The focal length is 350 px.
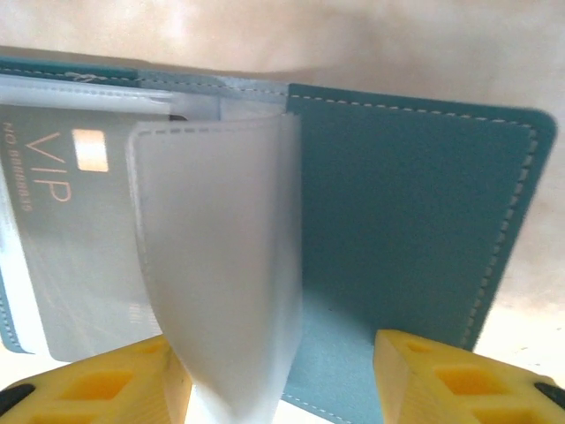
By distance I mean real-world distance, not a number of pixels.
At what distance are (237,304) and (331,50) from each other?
0.222 ft

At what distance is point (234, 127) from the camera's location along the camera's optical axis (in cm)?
6.9

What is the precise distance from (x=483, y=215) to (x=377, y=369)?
1.85 inches

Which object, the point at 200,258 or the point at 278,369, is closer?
the point at 200,258

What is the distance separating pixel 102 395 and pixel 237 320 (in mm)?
31

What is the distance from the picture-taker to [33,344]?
0.123 m

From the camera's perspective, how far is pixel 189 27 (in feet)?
0.297

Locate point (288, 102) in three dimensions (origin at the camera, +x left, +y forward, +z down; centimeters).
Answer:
(-0.1, 8.4, -2.7)

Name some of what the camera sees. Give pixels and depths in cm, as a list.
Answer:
- bare teal inner cover (406, 221): 8.4 cm

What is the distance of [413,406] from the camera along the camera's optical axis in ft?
0.222

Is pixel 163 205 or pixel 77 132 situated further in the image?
pixel 77 132

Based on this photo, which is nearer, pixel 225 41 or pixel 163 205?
pixel 163 205

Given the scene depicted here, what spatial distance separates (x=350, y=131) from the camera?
3.18 inches

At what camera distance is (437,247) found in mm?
84

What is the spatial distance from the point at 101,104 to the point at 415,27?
8.2 cm

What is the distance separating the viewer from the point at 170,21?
0.090 metres

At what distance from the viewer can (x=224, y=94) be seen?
9.3 centimetres

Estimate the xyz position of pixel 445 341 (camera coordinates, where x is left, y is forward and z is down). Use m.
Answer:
(-0.044, 0.092, 0.034)
